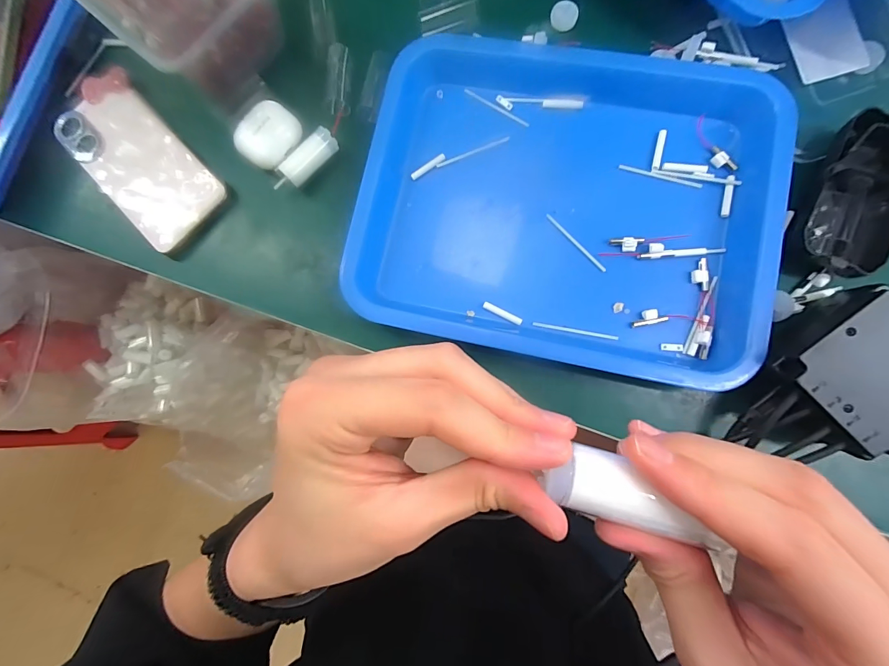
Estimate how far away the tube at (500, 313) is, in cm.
28.7
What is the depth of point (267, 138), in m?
0.299
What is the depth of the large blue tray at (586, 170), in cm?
28.3
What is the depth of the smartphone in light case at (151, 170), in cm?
33.2
